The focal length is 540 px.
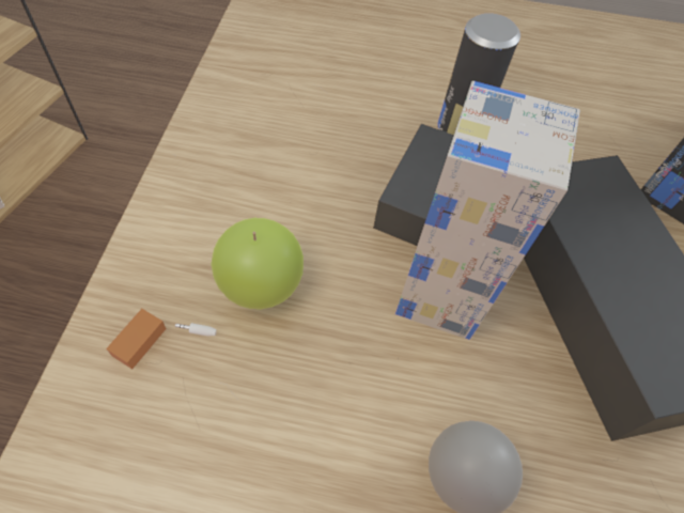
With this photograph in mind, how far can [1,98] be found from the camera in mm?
1389

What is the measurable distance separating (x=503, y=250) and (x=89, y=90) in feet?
5.558

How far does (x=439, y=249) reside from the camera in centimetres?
40.0

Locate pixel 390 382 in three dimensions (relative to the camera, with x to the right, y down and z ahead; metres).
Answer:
(0.041, 0.108, 0.468)

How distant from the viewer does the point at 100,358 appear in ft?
1.511

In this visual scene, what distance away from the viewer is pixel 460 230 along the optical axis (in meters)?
0.375

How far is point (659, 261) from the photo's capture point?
472mm

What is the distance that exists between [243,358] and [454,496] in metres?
0.204

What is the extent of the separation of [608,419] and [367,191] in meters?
0.307

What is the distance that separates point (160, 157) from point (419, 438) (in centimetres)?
39.4

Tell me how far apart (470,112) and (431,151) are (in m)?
0.209

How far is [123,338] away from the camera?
1.492 feet

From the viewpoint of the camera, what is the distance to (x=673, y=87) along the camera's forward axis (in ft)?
2.308

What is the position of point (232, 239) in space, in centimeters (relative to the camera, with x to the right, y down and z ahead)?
(-9.2, -1.4, 45.0)

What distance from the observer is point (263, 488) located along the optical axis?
1.360 feet

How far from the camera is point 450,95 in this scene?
0.584m

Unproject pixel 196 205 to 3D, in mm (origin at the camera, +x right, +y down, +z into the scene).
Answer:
(-152, -53, 555)
